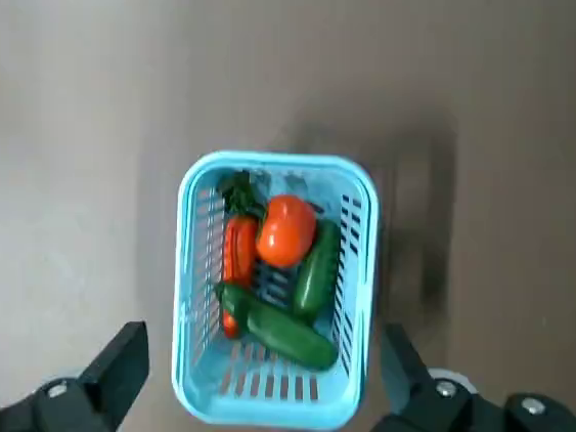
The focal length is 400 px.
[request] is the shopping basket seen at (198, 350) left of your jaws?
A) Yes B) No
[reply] A) Yes
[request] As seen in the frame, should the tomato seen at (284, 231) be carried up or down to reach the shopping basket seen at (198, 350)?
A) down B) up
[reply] A) down
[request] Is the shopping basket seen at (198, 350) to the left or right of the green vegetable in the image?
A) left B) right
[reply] A) left
